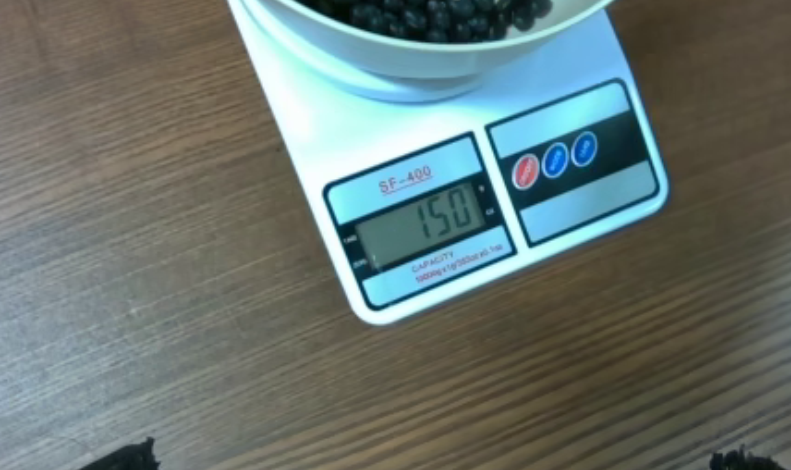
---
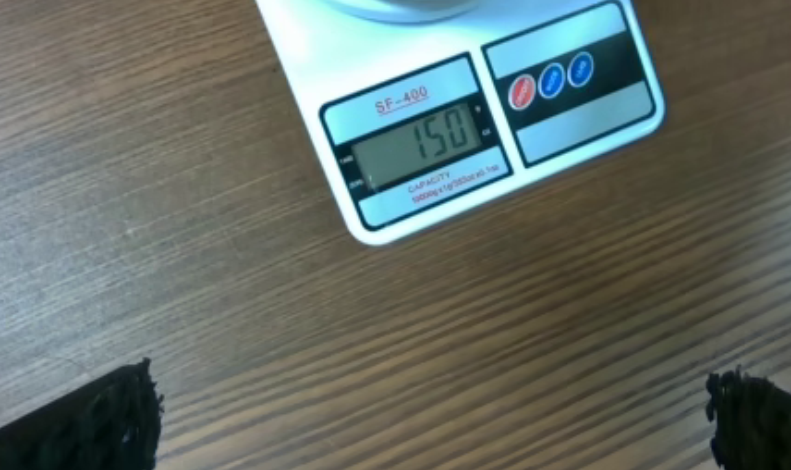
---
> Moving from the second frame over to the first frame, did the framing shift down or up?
up
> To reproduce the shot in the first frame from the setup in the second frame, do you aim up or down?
up
